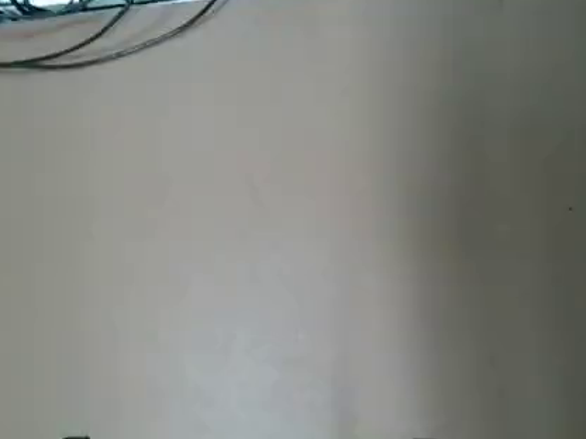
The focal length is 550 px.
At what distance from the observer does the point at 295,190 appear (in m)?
0.675

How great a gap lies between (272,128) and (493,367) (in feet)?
1.289

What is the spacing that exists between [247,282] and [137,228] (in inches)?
6.09

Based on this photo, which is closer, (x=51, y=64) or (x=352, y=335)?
(x=352, y=335)

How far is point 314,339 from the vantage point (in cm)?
65.7

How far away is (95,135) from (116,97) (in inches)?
2.16

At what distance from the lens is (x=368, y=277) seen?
0.659m

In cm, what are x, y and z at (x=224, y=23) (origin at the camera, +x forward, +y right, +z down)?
(70.0, -8.5, -24.2)

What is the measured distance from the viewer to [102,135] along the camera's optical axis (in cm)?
69.9

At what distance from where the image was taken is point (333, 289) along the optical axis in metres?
0.661

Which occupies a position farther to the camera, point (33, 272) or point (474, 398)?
point (33, 272)

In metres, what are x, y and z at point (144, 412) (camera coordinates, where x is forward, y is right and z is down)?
(0.664, -0.187, 0.243)

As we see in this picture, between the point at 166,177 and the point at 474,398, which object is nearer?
the point at 474,398

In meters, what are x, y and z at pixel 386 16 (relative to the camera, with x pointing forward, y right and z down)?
(0.685, 0.113, -0.244)

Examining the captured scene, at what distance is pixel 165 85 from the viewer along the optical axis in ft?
2.291

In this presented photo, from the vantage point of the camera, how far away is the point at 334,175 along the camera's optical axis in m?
0.673

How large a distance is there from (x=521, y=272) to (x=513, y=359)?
0.104 metres

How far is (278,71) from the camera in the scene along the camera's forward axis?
2.261 ft

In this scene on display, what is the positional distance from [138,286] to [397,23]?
0.452 metres

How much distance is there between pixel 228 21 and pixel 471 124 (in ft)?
1.056

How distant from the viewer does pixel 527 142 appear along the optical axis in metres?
0.660
